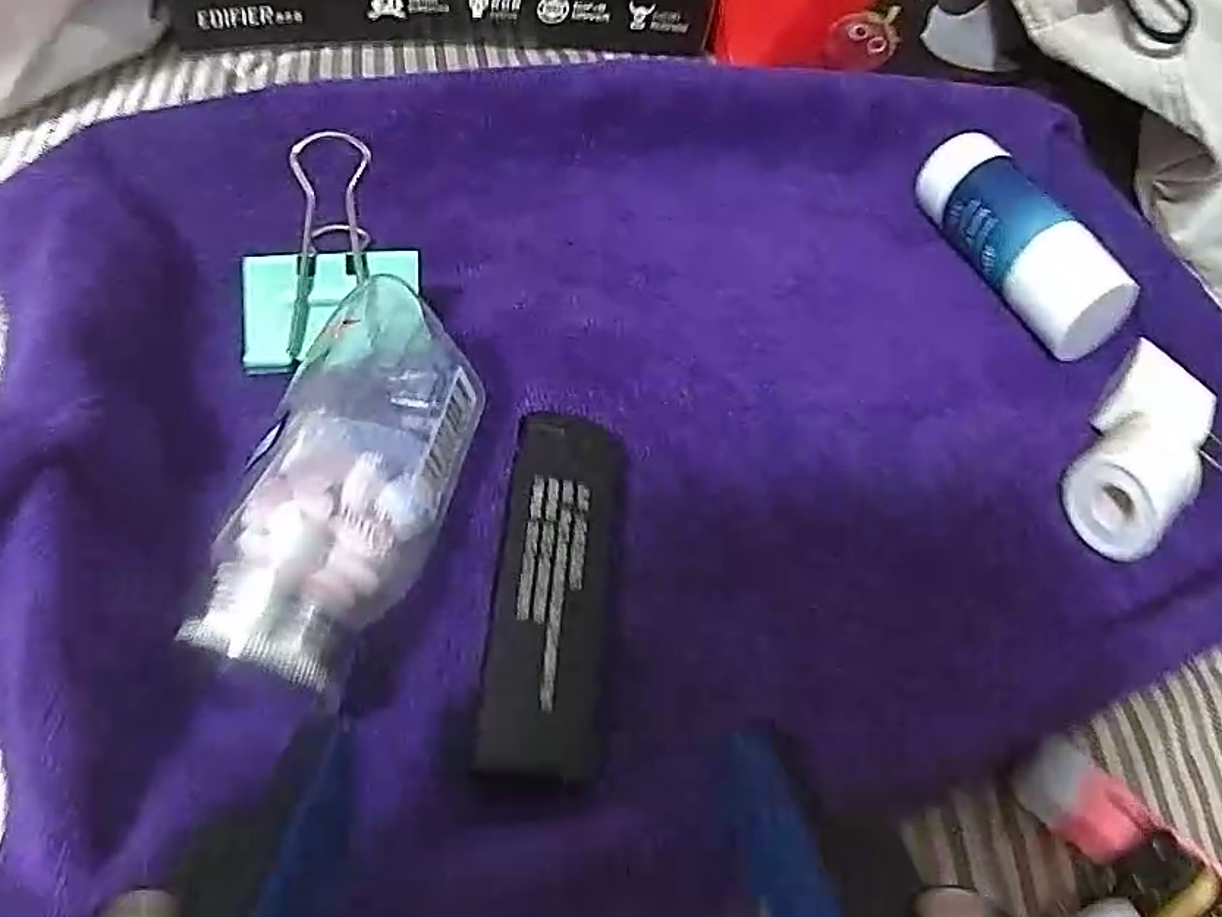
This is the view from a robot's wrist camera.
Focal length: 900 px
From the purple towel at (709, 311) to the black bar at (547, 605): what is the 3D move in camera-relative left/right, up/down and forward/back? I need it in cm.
Left 4.3cm / down 7.0cm / back 6.8cm.

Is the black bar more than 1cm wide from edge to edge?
Yes.

